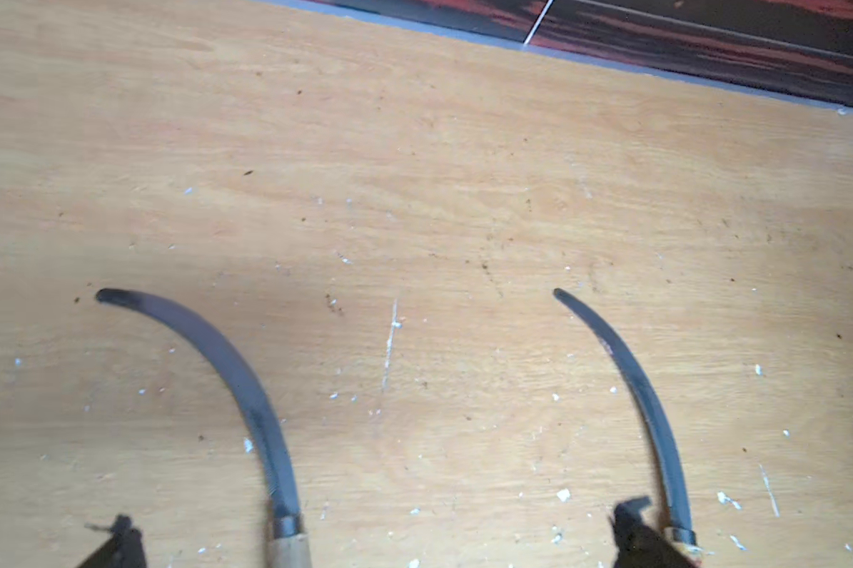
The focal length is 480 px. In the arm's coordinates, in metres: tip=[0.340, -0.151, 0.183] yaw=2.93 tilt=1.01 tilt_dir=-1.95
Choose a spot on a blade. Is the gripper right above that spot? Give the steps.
Blade: at (174, 315)
Spot straight below the gripper: (284, 563)
Gap right in the image: about -0.075 m
Gap up in the image: about 0.121 m
Image right, in the arm's axes = (cos(yaw), sin(yaw)) = (cos(2.93), sin(2.93)) = (-0.978, 0.210)
Image up, in the arm's axes = (-sin(yaw), cos(yaw)) = (-0.210, -0.978)
Move = gap right * image right + gap up * image up = -0.075 * (-0.978, 0.210) + 0.121 * (-0.210, -0.978) = (0.048, -0.134) m
Goal = tip + move = (0.340, -0.151) + (0.048, -0.134) = (0.388, -0.285) m
Length of the move = sqrt(0.048^2 + (-0.134)^2) = 0.142 m
Lined up (within 0.02 m)? 0.142 >= 0.02, so no
